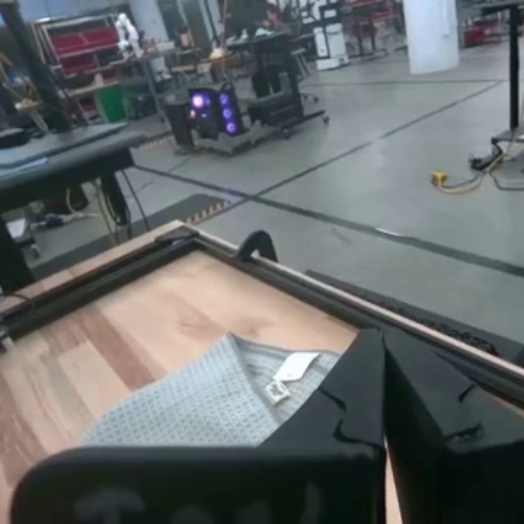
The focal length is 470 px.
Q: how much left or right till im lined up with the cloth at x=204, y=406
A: 13.1cm left
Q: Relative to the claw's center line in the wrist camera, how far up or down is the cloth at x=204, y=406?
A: 22.8cm down
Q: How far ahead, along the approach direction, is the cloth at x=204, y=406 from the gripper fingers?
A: 27.7cm
